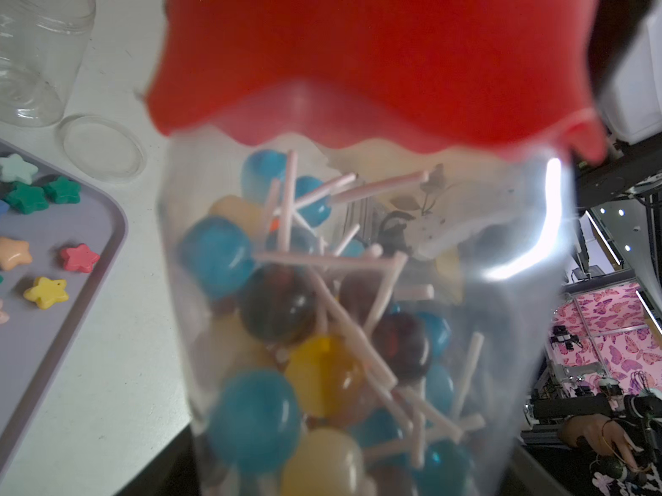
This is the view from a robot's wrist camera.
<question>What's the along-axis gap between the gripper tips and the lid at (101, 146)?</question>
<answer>24.0 centimeters</answer>
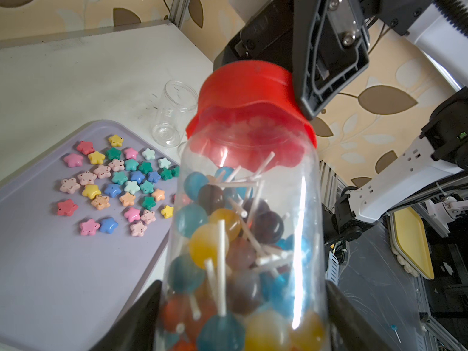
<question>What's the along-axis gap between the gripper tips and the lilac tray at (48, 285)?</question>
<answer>10.5 centimeters</answer>
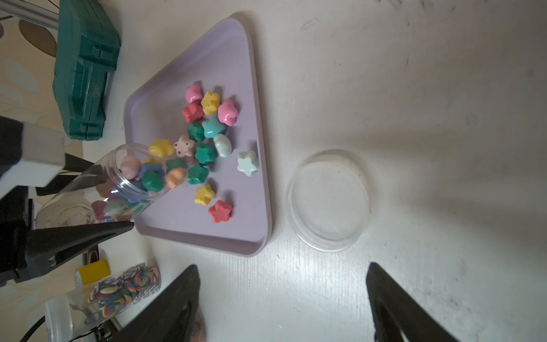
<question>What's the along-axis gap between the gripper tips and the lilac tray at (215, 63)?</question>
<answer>17.8 centimeters</answer>
